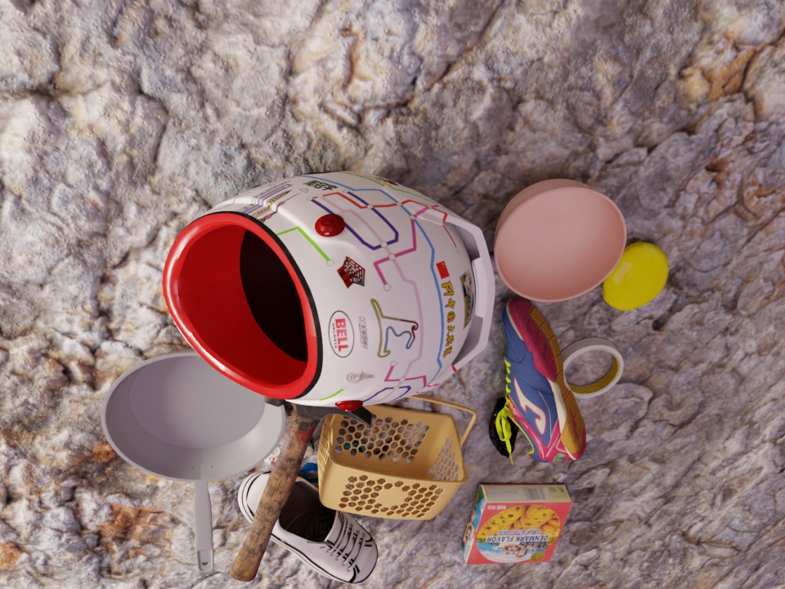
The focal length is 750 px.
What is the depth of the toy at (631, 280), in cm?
93.8
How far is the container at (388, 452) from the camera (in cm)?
97.2
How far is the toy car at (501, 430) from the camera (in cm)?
105.0
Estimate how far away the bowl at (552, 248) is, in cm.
86.5
